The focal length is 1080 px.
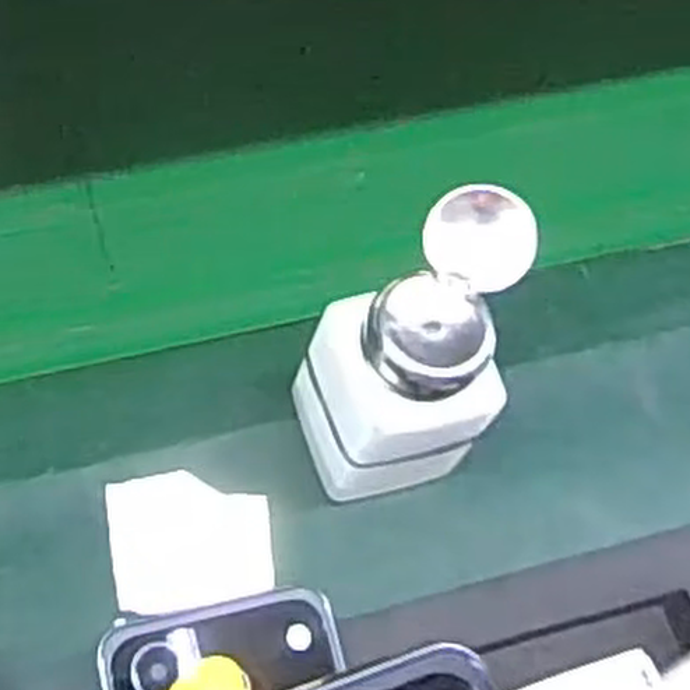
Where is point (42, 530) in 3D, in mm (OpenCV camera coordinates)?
(-112, 68, 393)

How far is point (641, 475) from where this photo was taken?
452 mm

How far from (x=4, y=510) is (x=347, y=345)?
0.469 feet

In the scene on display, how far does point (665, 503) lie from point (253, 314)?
6.99 inches

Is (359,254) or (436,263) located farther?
(359,254)

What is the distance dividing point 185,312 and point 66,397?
0.065m

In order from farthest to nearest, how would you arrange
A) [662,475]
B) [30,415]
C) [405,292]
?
[662,475] > [30,415] > [405,292]

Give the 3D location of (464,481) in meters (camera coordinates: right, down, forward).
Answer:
(0.045, 0.052, 0.435)

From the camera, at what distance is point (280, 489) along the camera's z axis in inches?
16.54

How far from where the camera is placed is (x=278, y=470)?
0.423 meters

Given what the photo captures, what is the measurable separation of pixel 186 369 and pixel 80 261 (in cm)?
7.1

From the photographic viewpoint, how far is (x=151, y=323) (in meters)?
0.446

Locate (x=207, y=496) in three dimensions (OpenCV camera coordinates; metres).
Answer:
(-0.052, 0.056, 0.402)

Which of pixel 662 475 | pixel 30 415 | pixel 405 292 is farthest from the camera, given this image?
pixel 662 475

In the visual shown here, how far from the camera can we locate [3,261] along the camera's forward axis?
44.1 centimetres

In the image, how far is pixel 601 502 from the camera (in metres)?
0.443

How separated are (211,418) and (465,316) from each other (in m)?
0.124

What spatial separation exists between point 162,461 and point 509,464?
0.136 meters

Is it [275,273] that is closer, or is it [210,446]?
[210,446]

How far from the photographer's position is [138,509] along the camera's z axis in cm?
39.9

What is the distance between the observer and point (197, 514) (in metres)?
0.399

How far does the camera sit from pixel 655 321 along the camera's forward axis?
1.599 ft

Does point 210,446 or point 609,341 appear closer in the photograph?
point 210,446
